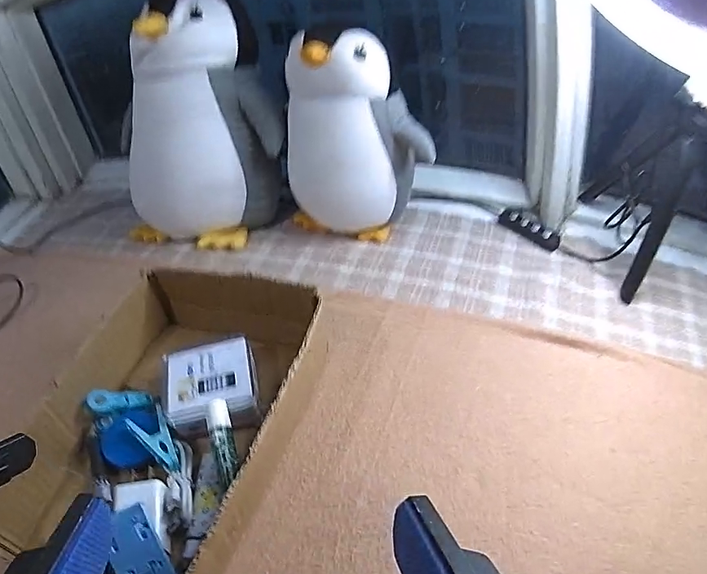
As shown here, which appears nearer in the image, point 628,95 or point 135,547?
point 135,547

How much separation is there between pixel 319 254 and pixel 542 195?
24.5cm

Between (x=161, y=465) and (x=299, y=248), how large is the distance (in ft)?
0.89

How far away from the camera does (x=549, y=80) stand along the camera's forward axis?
0.42m

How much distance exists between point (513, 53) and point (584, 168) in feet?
0.43

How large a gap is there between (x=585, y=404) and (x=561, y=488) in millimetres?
74

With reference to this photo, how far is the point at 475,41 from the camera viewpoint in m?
0.46

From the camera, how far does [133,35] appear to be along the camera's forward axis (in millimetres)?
439

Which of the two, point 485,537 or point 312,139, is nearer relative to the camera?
point 485,537

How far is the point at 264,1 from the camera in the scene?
493 millimetres

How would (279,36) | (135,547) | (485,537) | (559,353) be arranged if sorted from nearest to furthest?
(135,547), (485,537), (559,353), (279,36)

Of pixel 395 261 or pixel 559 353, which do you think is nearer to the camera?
pixel 559 353

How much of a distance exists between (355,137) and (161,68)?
20.6 centimetres

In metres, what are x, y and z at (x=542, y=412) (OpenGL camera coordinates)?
(0.141, -0.085, -0.342)

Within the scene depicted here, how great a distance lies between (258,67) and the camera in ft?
1.65

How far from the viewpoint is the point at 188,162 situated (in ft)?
1.60

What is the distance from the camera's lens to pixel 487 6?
1.415ft

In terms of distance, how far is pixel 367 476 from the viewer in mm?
317

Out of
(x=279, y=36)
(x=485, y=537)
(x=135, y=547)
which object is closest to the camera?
(x=135, y=547)

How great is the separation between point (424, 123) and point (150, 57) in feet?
0.98

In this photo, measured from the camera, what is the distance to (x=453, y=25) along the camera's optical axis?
45.7 cm

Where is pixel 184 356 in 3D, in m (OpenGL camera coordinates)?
(-0.129, -0.053, -0.369)

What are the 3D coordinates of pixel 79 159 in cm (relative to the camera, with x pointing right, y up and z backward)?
(-42.5, 22.2, -70.8)
